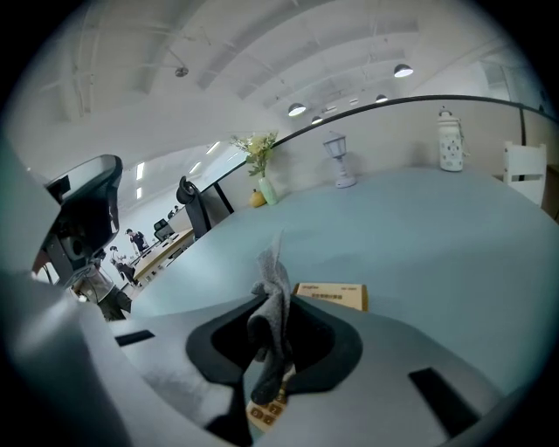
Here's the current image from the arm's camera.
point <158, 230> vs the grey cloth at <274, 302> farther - Point <158, 230>
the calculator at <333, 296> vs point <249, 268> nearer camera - The calculator at <333, 296>
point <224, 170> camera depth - 508.4 cm
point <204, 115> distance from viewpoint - 225.4 cm
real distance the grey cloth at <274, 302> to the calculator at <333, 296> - 7.0 cm
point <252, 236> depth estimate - 38.4 cm
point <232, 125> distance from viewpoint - 285.4 cm
